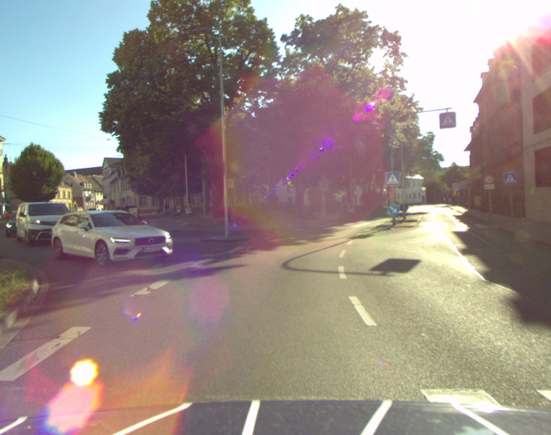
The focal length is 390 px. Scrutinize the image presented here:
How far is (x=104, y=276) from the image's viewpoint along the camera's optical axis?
8.91m

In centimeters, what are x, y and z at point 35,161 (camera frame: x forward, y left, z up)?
(6071, 3919, 903)

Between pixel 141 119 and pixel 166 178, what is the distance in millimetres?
17785

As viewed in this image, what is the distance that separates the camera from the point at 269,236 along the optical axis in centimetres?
1869

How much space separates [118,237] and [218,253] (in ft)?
13.0

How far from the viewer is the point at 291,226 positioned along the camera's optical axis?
2503 centimetres

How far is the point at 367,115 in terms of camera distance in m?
25.5

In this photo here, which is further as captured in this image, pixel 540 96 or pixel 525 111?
pixel 525 111

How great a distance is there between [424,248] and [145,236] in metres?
9.34

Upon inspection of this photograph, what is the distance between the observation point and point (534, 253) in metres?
12.6

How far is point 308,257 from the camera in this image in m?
12.1

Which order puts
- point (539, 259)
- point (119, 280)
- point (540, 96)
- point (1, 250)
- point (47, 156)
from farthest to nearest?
point (47, 156) → point (540, 96) → point (1, 250) → point (539, 259) → point (119, 280)

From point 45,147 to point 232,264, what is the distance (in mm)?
72108

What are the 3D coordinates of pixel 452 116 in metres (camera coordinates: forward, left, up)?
(20.55, -9.07, 5.28)

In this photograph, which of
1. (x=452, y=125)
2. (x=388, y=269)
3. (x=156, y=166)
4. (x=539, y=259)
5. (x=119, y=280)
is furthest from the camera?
(x=156, y=166)

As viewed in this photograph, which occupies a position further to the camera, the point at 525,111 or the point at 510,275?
the point at 525,111

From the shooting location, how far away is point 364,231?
2110 cm

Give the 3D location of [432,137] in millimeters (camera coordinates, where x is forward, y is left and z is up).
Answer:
(55596, -21807, 11229)

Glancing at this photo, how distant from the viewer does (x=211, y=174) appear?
1002 inches

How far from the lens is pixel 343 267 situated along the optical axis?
10.1m

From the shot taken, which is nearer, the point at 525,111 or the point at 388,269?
the point at 388,269

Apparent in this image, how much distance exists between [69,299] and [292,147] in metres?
30.1

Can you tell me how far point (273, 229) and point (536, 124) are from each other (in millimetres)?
15871
